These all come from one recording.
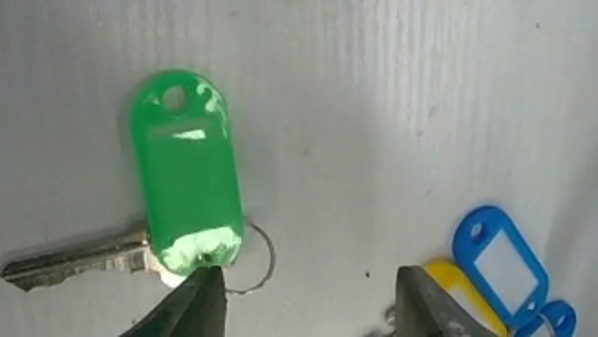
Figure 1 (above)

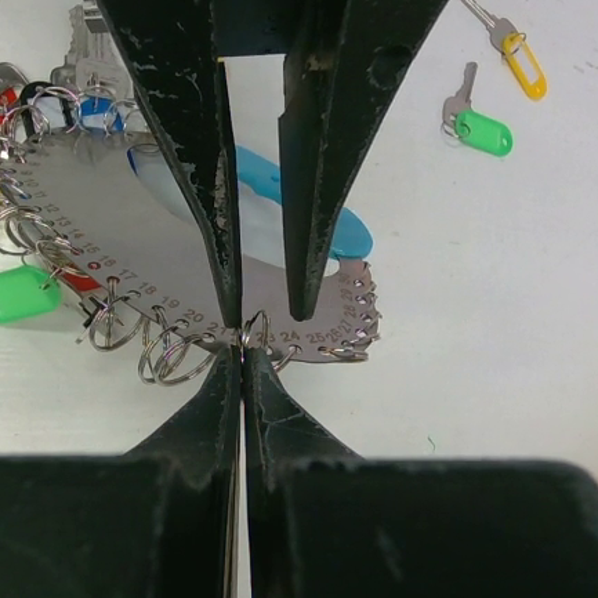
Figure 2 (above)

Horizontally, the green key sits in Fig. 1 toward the left.
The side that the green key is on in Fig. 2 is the left.
